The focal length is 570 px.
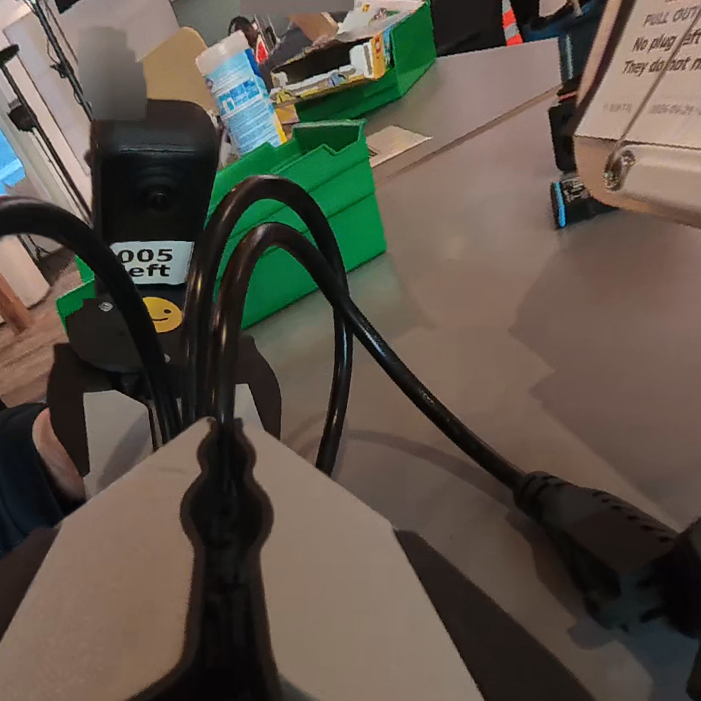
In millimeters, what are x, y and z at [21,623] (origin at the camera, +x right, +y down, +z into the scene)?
(-44, 36, 64)

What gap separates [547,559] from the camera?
209mm

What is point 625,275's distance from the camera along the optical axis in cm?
36.6

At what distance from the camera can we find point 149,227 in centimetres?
23.3

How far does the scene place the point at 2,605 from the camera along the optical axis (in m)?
0.066

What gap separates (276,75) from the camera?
3.723 ft

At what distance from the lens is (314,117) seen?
122.4 cm

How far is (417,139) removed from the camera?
2.817 feet

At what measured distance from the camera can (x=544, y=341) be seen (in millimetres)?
333

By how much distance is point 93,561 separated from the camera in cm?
7.7
